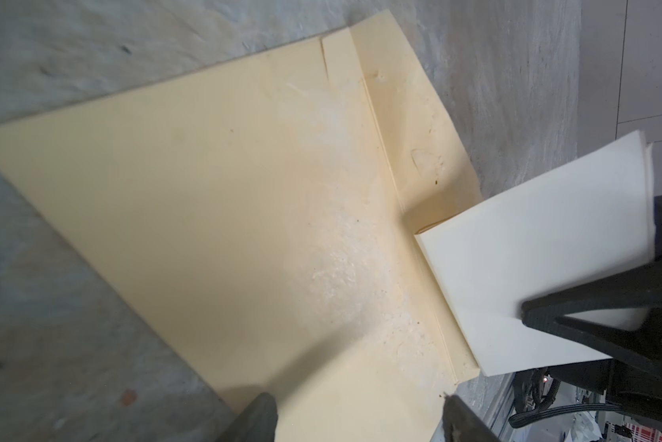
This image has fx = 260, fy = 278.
Query: Suppose the letter is pushed on its left side, camera view. Does it slide toward the envelope?
Result: no
Query: In this frame rotated by 180 degrees, is the letter to the left or right of the envelope?
Result: left
